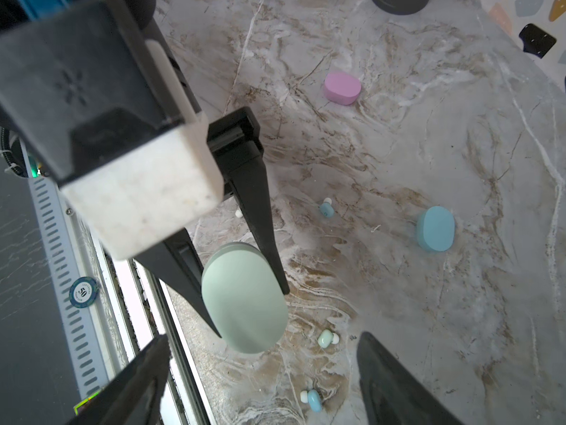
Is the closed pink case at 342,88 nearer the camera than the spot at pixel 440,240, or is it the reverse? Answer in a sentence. Pretty sure it's the spot at pixel 440,240.
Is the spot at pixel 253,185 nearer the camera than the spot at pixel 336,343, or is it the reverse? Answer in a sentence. Pretty sure it's the spot at pixel 253,185.
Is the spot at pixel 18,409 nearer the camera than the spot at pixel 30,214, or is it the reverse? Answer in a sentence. Pretty sure it's the spot at pixel 18,409.
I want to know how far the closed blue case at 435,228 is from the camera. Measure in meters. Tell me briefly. Close to 0.342 m.
